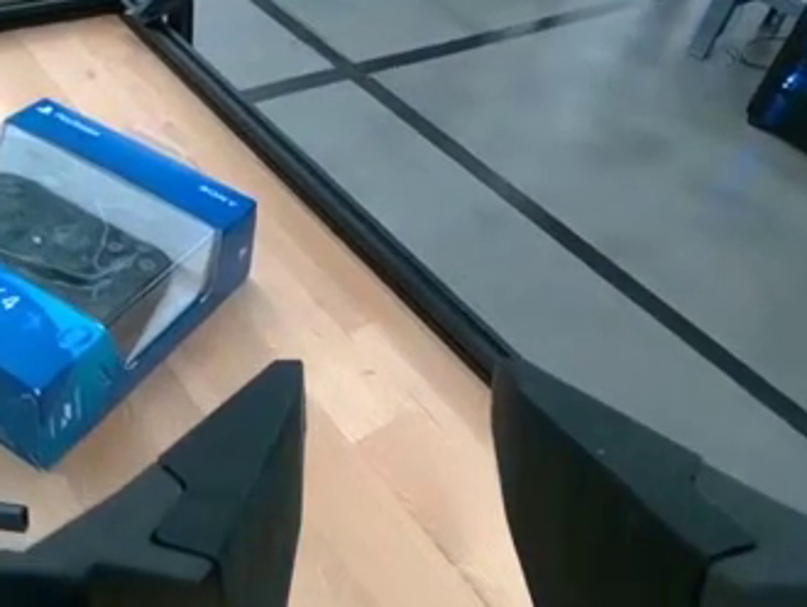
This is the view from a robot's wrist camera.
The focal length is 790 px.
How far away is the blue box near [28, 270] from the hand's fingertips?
~35.9 centimetres.

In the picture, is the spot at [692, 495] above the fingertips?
No.

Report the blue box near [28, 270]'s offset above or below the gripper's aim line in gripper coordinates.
Down by 9.2 centimetres.

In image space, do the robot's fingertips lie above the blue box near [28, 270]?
No.

